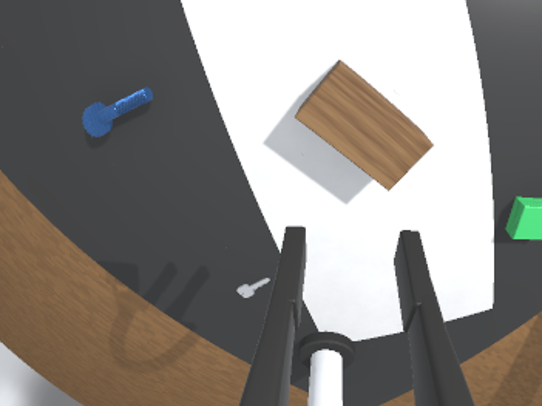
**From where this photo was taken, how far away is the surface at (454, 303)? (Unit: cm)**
The surface at (454, 303) sits about 40.6cm away.

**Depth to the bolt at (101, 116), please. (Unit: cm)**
It's about 33.6cm away.

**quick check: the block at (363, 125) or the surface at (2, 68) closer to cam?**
Pretty sure it's the block at (363, 125).

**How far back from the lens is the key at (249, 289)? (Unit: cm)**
44.7cm, roughly.

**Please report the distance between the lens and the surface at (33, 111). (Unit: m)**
That's 0.383m.

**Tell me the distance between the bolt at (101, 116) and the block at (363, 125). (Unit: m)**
Roughly 0.283m in a straight line.

